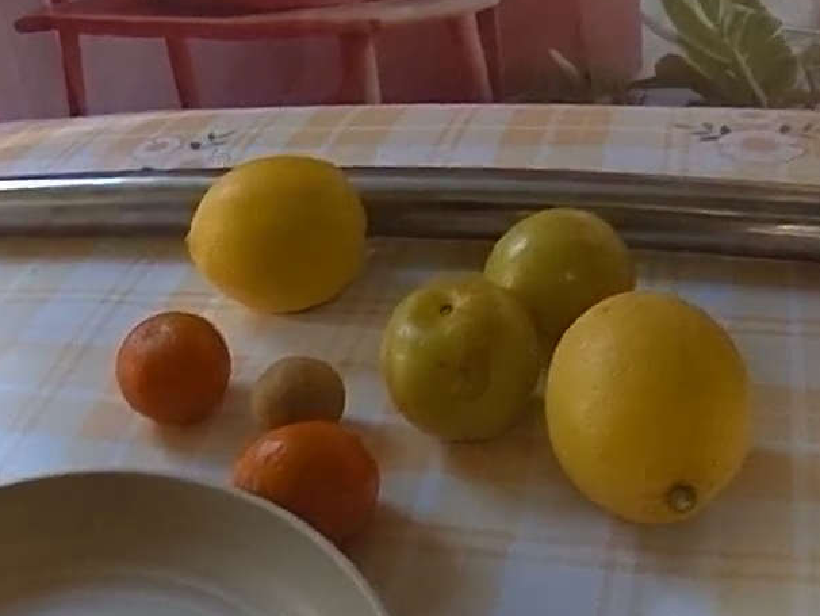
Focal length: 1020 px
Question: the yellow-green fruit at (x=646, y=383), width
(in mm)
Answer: 52 mm

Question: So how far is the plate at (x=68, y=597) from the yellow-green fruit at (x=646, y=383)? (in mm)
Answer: 166 mm

